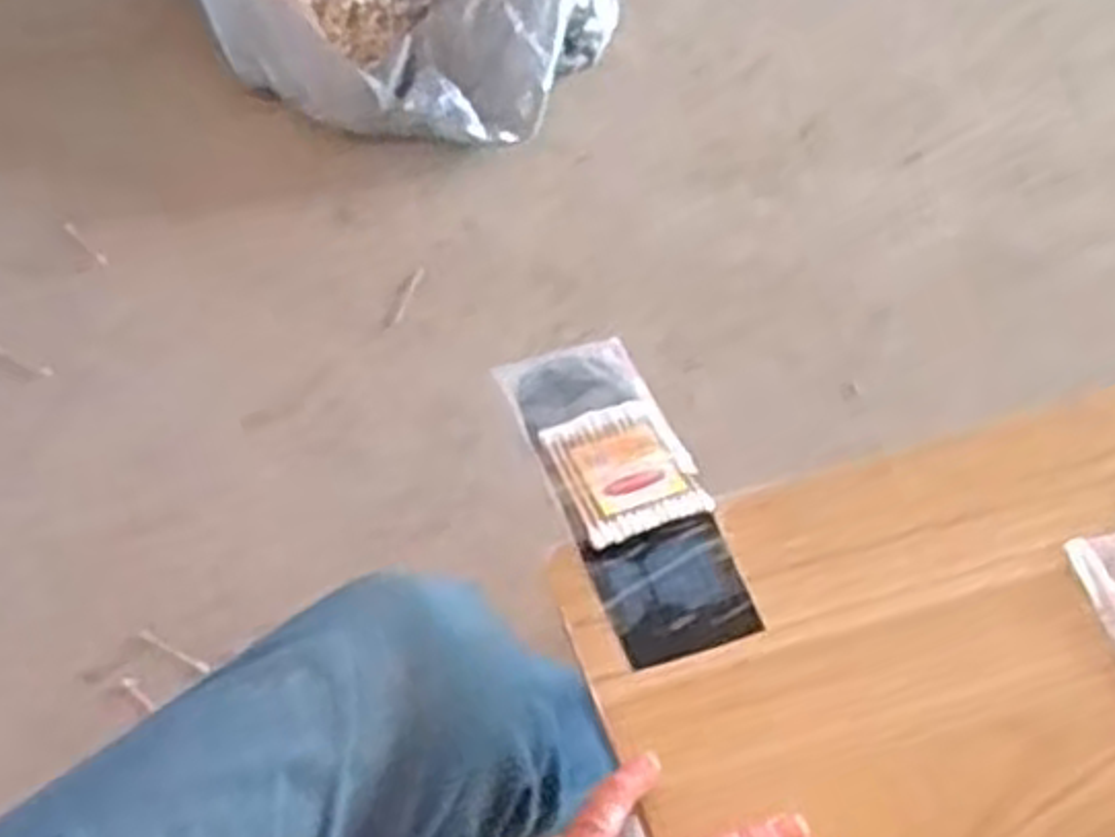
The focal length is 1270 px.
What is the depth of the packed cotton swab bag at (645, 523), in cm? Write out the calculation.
Opposite edges: (562, 349), (704, 653)
True span ≈ 15.4 cm
Span in the image = √((704 - 562)² + (653 - 349)²) = 336 px
Depth = focal length · true span / span in the image = 1270 · 15.4 / 336 = 58.2 cm
